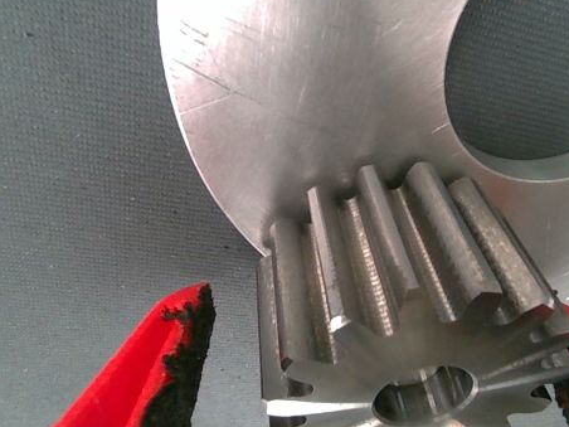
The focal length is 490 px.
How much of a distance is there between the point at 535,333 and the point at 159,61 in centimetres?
7.1

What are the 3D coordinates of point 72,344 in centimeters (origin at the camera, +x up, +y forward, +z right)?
(-3.1, 12.4, -5.1)

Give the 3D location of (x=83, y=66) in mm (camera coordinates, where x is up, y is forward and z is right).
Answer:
(23, 80, -32)

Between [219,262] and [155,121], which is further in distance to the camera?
[219,262]

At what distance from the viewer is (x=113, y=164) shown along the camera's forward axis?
9.2cm

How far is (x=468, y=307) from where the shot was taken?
0.211 feet

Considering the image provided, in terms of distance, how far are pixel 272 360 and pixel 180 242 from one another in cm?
3.7

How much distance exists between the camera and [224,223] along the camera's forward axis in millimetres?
102

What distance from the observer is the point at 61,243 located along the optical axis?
10.3cm

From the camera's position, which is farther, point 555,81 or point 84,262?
point 84,262

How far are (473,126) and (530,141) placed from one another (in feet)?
0.045

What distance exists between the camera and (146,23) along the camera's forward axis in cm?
7.6

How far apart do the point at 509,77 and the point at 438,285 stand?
0.140 feet

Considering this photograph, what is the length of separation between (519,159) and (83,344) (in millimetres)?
109

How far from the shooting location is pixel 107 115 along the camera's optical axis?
0.085m

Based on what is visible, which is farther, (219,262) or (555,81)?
(219,262)

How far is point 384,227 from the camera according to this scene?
0.253 ft

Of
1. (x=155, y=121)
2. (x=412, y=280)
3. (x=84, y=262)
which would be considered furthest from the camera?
(x=84, y=262)

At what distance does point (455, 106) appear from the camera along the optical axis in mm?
87

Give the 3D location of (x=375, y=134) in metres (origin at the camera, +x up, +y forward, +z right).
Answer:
(0.014, 0.083, 0.016)

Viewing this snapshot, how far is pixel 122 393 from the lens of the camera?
7.0 cm

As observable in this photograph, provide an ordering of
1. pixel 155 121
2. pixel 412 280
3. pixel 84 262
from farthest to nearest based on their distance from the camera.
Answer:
pixel 84 262 > pixel 155 121 > pixel 412 280
